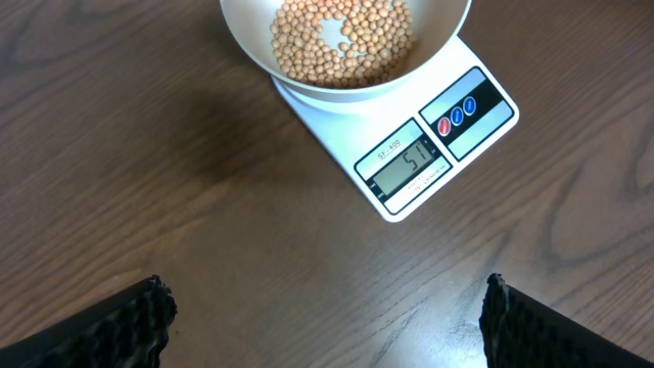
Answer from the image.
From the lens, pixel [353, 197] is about 302 mm away.
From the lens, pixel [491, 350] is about 95 mm away.
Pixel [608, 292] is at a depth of 285 mm.
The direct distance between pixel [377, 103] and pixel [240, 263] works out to 183 mm.
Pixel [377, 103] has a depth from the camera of 277 mm.
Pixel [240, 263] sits 296 mm from the camera.
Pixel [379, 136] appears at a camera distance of 285 mm.
